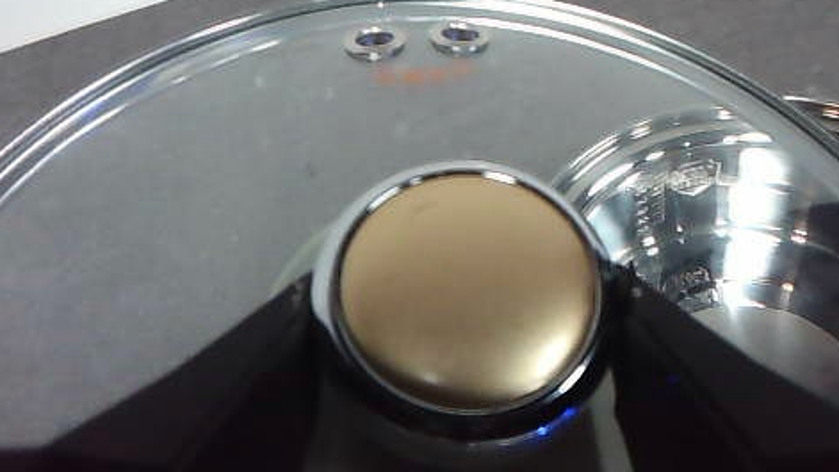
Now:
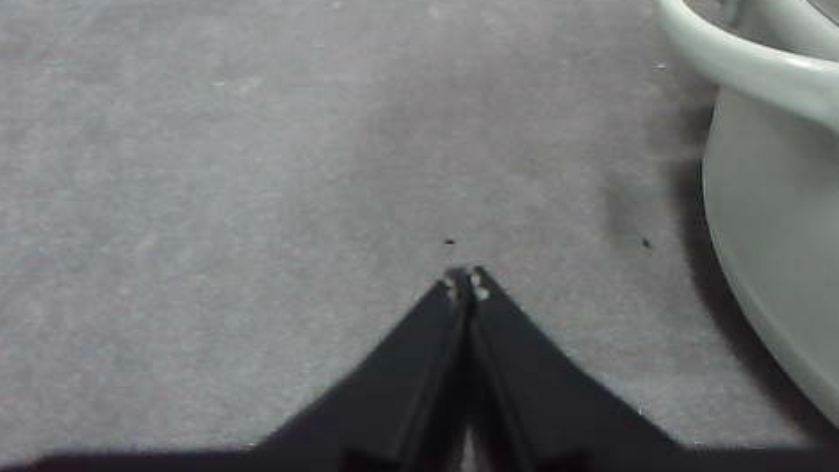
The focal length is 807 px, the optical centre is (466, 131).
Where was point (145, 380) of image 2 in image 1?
out of view
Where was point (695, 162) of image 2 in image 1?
hidden
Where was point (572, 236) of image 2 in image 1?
hidden
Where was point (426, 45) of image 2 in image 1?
hidden
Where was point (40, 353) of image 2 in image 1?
out of view
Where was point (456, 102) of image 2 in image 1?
hidden
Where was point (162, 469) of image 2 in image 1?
on the gripper
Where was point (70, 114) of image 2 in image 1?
hidden
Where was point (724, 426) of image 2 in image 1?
out of view
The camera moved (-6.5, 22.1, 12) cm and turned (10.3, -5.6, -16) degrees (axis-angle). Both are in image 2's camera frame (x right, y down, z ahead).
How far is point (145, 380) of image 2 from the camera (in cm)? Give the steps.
Match in image 1: out of view, so can't triangulate
Estimated depth ≈ 25.8 cm
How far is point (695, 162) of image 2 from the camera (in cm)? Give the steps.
Match in image 1: hidden, so can't triangulate
Estimated depth ≈ 34.5 cm
